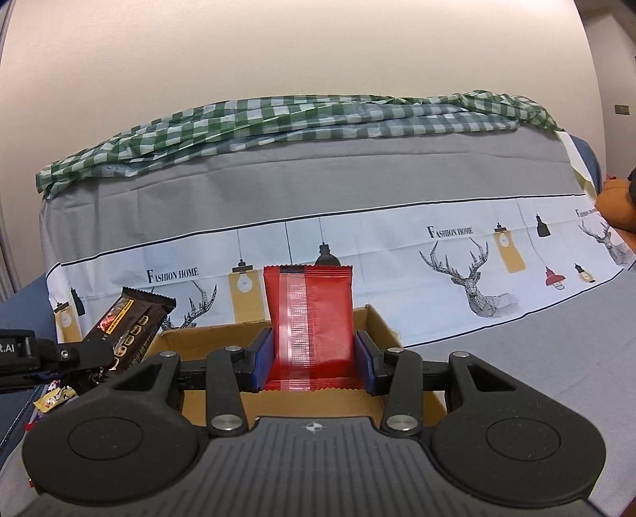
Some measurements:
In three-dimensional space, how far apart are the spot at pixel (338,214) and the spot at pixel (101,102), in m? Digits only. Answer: 0.766
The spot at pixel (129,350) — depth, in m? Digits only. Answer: 0.177
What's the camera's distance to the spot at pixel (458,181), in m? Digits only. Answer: 0.644
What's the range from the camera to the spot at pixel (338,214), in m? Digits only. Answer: 0.605
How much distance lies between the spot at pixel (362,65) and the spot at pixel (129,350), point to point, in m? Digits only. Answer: 0.872
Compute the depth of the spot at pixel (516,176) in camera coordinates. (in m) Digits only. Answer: 0.672
